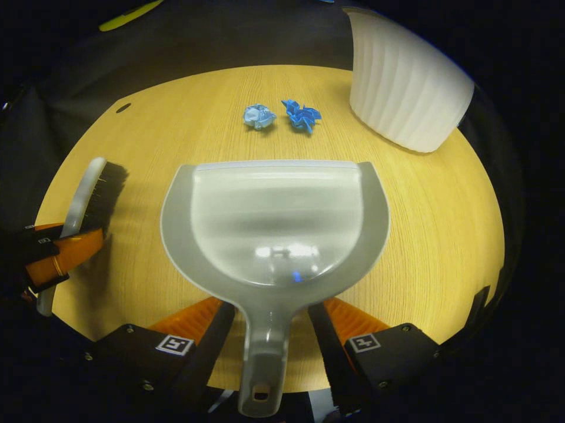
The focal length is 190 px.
**need distance the light wooden tabletop @ (429,235) to the dustpan @ (276,226)
Answer in millimeters.**
~198 mm

**Okay, the surface at (269,125) versus the surface at (300,230): which one's closer to the camera?**
the surface at (300,230)

**Is the light wooden tabletop @ (429,235) in front of the surface at (165,136), as seen from the camera?**
yes

**Am I right that the surface at (218,268) is closer to the camera than the surface at (293,183), or not?**
yes

**How far does the camera sit from the surface at (335,180) in millimeters?**
~182 mm

**Report the point-to-point distance between the surface at (165,136) and the surface at (269,125). Answer in millimeters.**
~170 mm

**What's the distance from my viewpoint to the dustpan @ (276,226) in millimeters?**
~169 mm

**Give the 3D distance separating the surface at (335,180) and the surface at (293,183). Answer in millimeters.**
~43 mm

